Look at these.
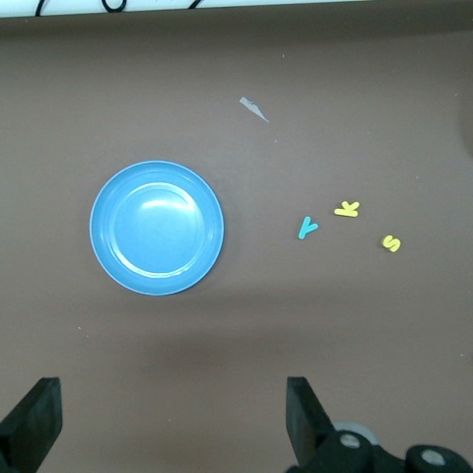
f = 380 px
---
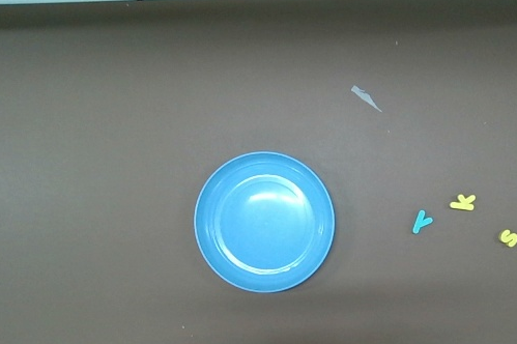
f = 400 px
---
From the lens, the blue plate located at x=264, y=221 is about 23 inches away.
